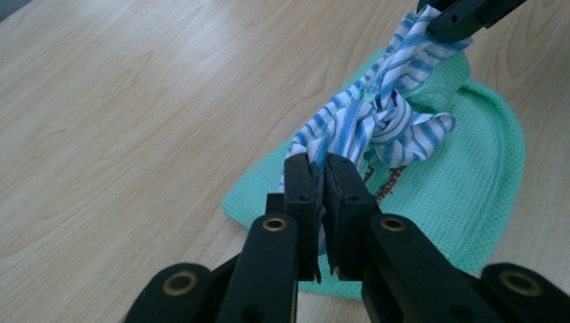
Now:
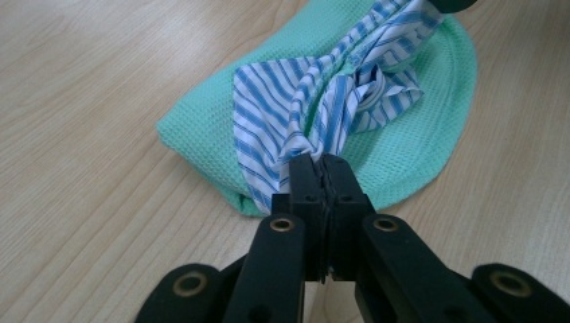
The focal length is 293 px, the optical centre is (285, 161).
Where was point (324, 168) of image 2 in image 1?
on the gripper
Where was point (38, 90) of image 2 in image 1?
[114, 145]
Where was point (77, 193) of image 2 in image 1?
[156, 248]
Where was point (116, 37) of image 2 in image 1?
[179, 92]
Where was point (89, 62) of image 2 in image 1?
[157, 118]
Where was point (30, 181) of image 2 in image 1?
[114, 234]
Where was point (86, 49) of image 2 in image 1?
[153, 103]
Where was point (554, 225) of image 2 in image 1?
out of view
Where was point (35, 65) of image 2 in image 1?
[110, 119]
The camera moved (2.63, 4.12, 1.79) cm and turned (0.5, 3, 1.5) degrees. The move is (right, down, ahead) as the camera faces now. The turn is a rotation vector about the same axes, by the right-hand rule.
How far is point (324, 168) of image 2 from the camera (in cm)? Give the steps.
Match in image 1: it moves with the camera, so can't triangulate
Depth ≈ 9.4 cm
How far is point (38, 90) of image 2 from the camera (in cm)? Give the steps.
Match in image 1: (114, 145)
Lens distortion: small
Corrected for the turn = (114, 145) rotated by (-0.5, -3, -1.5) degrees = (92, 152)
Parallax in y = 152 - 90 = 62 px
Pixels from centre = 152 - 161 = -9 px
Depth = (focal length × move down - pixels from centre × move ahead) / parallax = (293 × 4.12 - (-9) × 1.79) / 62 = (1207.16 - (-16.11)) / 62 = 1223.27 / 62 = 19.7 cm
